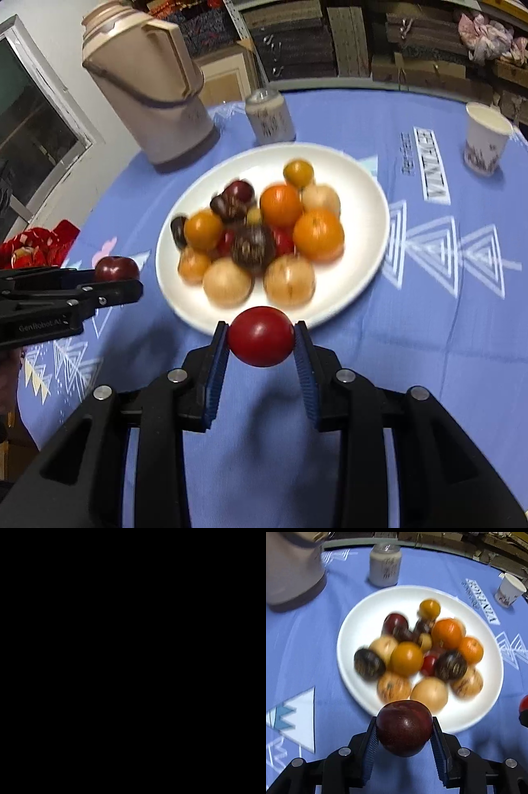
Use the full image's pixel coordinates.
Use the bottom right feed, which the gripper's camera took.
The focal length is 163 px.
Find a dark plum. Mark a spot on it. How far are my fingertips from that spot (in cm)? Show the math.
Where the fingertips would meet: pixel (404, 722), depth ≈ 13.1 cm
Dark plum: pixel (404, 727), depth ≈ 9.2 cm
Forward = object depth − fingertip depth = 9.2 − 13.1 = -3.9 cm
Right of the fingertips ≈ 0.0 cm
Down from the fingertips ≈ -0.7 cm
Total distance = √(forward² + right² + down²) = √((-3.9)² + 0.0² + (-0.7)²) = 4.0 cm
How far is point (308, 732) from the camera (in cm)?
18.4
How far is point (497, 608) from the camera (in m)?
0.347
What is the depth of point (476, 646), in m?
0.220
